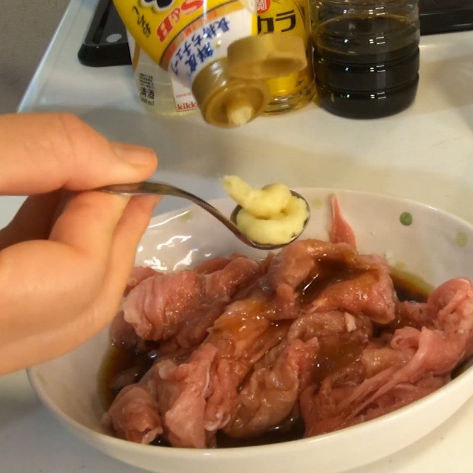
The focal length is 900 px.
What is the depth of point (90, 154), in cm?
31.8
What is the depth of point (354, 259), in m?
0.40
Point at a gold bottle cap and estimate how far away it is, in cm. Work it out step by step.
Position in the image: (266, 56)
Edges: (227, 60), (305, 52)
Span in the image = sqrt((305 - 227)^2 + (60 - 52)^2) = 78 px
Real span: about 3.3 cm
Distance = focal length * real span / span in the image = 900 * 3.3 / 78 = 38.1 cm
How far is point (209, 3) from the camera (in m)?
0.41
